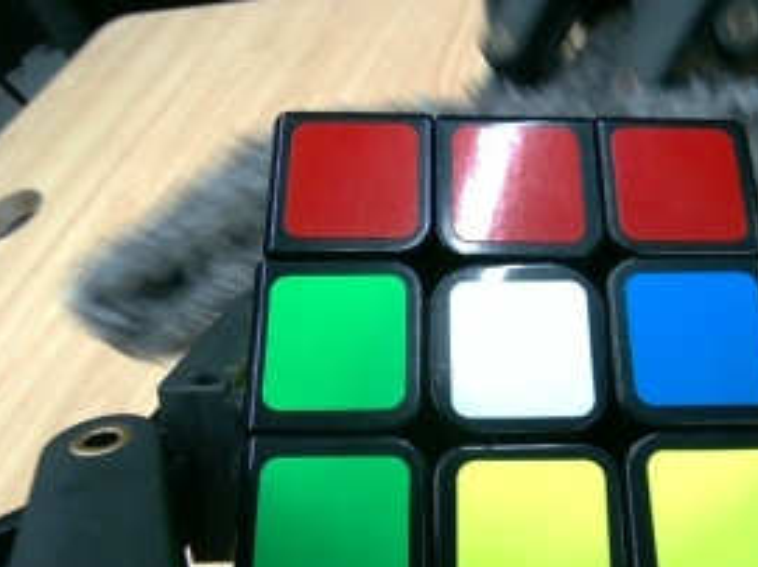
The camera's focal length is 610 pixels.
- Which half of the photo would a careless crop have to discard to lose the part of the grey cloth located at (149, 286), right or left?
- Left.
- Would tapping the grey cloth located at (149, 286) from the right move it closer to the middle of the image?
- No.
